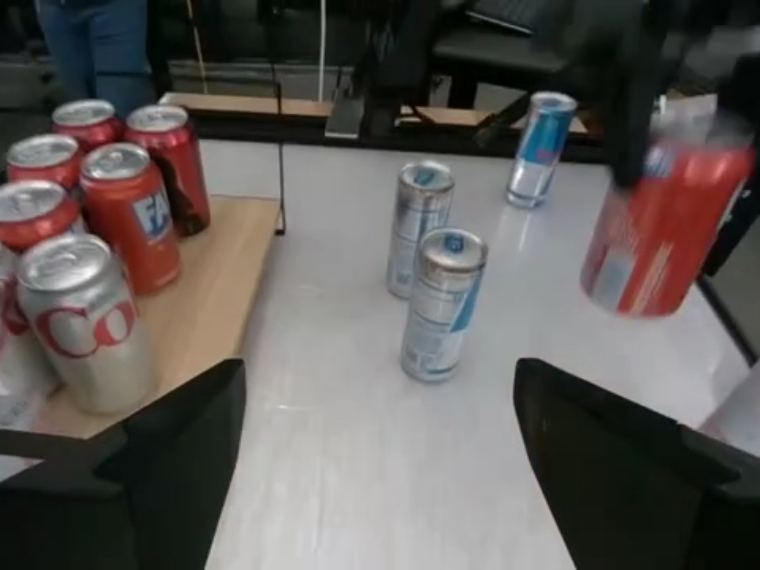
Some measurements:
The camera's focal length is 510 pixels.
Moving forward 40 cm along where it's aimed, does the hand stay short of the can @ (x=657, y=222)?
no
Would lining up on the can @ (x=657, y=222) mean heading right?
yes
